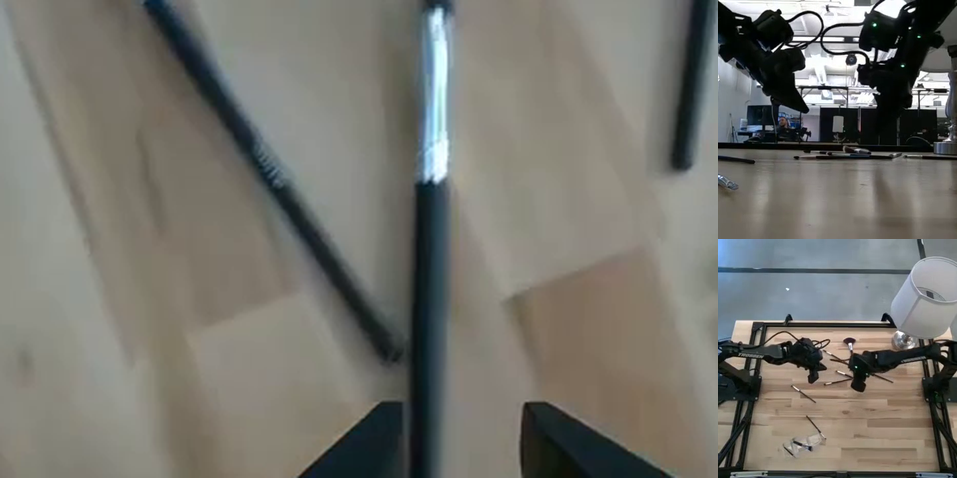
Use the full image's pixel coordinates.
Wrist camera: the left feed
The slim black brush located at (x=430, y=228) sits 5.9 centimetres from the gripper's fingertips.
